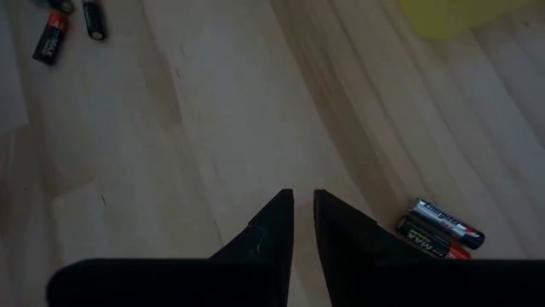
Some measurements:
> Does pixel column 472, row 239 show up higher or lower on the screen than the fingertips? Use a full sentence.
Pixel column 472, row 239 is lower in the image.
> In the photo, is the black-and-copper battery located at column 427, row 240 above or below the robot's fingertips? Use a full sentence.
In the photo, the black-and-copper battery located at column 427, row 240 is below the robot's fingertips.
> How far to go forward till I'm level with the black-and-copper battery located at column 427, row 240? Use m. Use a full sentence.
Moving straight along its axis, the tool tip reaches the level of the black-and-copper battery located at column 427, row 240 after 0.062 m.
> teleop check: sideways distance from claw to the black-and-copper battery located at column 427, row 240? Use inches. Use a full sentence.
The off-center distance of the black-and-copper battery located at column 427, row 240 from the gripper centerline is 3.7 in right.
